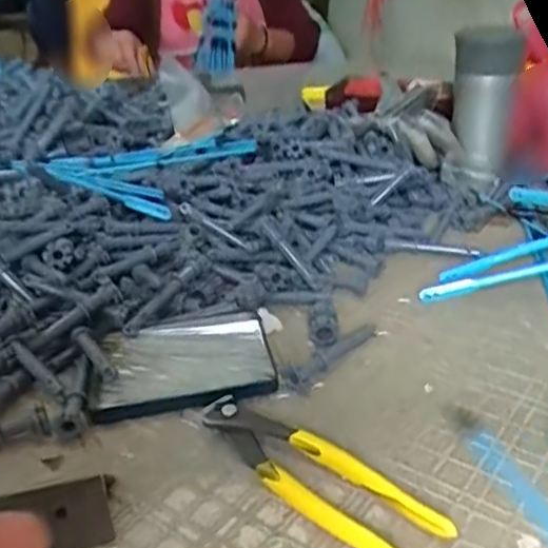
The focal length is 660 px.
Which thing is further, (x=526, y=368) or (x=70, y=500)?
(x=526, y=368)

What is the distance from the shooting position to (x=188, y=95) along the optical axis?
77.4 cm

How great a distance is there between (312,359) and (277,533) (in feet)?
0.449

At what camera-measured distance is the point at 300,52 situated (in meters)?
1.524

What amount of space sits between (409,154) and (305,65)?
0.953m

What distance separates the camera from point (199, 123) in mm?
766

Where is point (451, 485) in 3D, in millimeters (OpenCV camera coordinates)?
(101, 120, 368)

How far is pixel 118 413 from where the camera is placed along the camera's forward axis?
0.435m

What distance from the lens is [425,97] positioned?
0.753 metres

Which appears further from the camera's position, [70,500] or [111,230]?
[111,230]

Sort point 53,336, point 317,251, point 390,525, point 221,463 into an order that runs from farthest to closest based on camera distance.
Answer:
point 317,251
point 53,336
point 221,463
point 390,525

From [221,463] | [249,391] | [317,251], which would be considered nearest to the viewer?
[221,463]

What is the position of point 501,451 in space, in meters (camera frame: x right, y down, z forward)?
(0.137, 0.107, 0.390)

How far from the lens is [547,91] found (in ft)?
2.296

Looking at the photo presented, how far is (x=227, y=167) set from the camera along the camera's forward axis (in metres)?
0.667

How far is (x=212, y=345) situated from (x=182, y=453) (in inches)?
4.39

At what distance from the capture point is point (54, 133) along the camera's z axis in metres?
0.771

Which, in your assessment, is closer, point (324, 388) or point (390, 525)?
point (390, 525)

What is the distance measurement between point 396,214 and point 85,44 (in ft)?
4.328

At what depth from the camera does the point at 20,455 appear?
41.1 cm

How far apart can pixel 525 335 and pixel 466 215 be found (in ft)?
0.650

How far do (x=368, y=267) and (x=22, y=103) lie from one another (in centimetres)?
46.6

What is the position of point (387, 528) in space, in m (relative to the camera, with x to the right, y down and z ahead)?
(0.060, 0.135, 0.345)
